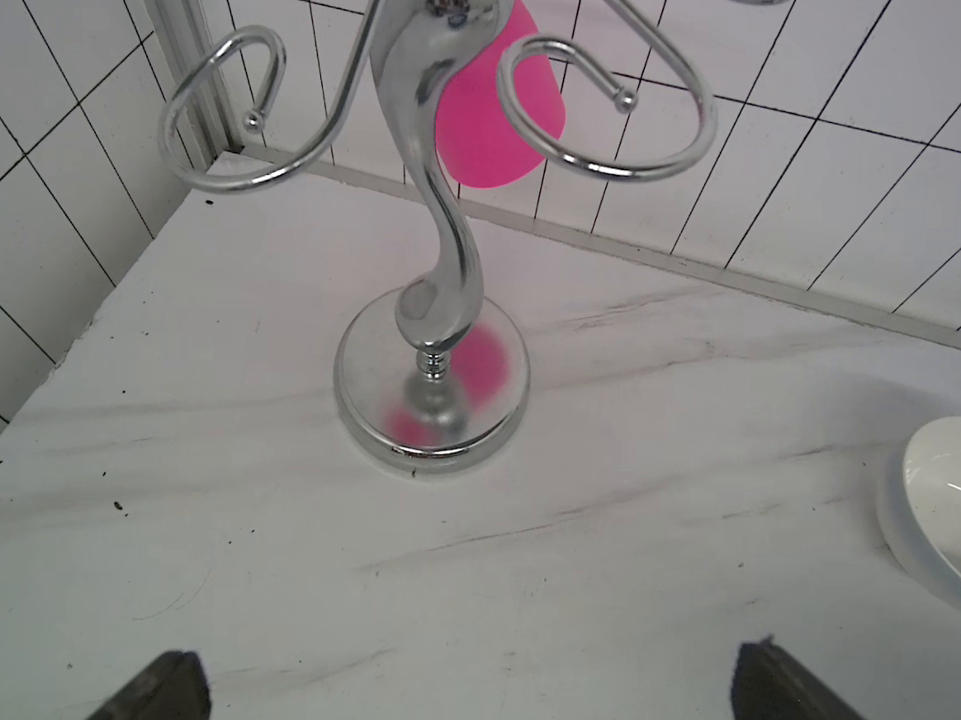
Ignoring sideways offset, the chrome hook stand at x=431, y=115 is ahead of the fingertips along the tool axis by 0.192 meters.
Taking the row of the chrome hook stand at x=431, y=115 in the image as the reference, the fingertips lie below it.
